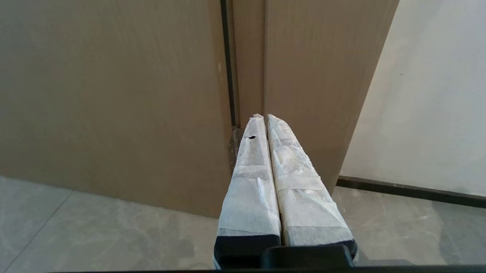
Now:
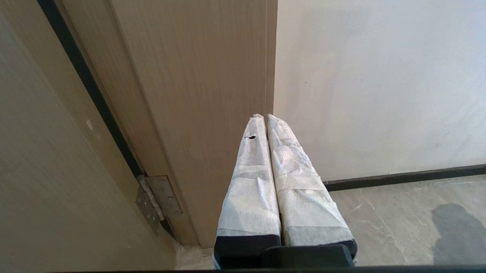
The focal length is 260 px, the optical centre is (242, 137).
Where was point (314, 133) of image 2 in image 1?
[394, 129]
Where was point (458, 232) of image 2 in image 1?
out of view
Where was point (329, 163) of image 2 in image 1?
[402, 165]
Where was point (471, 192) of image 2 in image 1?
out of view
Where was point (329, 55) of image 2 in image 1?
[431, 52]
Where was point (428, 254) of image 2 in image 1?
out of view
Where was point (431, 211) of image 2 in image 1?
out of view
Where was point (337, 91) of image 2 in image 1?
[430, 91]
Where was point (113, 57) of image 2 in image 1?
[246, 22]
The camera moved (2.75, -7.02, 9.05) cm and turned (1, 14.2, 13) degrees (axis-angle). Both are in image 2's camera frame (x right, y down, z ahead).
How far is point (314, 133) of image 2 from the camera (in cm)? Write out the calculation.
Same point in image 1: (394, 129)
Lens distortion: small
With the camera's turn undone = (394, 129) rotated by (-1, -14.2, -13) degrees = (313, 110)
Parallax in y = 110 - 133 = -23 px
Pixels from centre = 110 - 137 = -27 px
Depth = (focal length * move down - pixels from centre * move ahead) / parallax = (260 * (-7.02) - (-27) * 9.05) / (-23) = (-1825.2 - (-244.35)) / (-23) = -1580.85 / (-23) = 68.7 cm
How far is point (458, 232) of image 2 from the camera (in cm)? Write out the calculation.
Same point in image 1: out of view, so can't triangulate
Estimated depth ~ 77.1 cm
